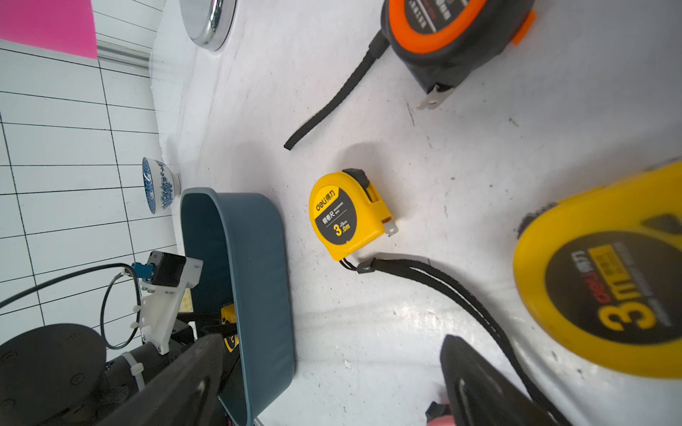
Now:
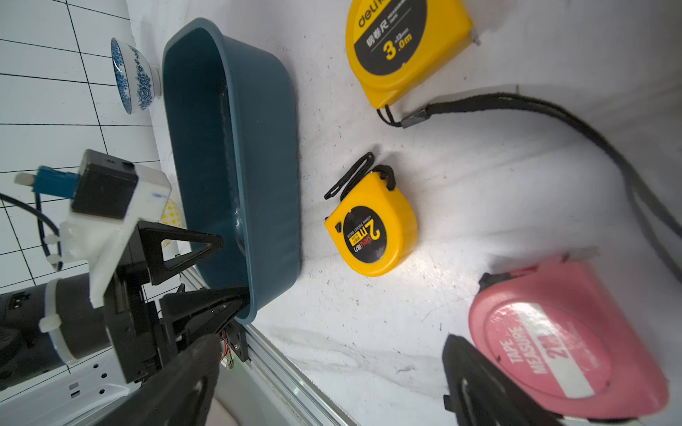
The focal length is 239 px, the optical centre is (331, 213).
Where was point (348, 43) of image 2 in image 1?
[311, 217]
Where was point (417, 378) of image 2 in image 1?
out of view
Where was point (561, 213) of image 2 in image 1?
hidden
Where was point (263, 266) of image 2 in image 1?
[258, 378]
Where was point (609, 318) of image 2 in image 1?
out of view
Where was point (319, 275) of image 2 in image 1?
[311, 377]
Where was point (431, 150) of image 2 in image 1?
[381, 290]
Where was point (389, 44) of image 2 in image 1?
[337, 226]
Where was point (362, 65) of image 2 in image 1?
[321, 234]
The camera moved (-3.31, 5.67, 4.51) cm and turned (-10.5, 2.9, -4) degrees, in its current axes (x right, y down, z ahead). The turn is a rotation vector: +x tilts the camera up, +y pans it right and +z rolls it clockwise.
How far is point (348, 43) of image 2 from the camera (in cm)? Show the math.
In image 1: (311, 217)
Lens distortion: small, but non-square pixels can throw off triangulation
Estimated depth ≈ 13.3 cm
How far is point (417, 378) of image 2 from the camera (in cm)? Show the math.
In image 1: out of view, so can't triangulate
Estimated depth ≈ 18.2 cm
